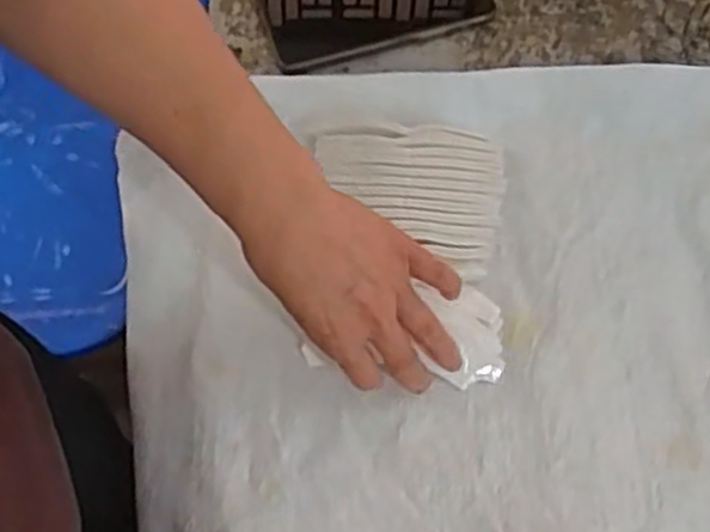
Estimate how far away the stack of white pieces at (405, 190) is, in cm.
54.2
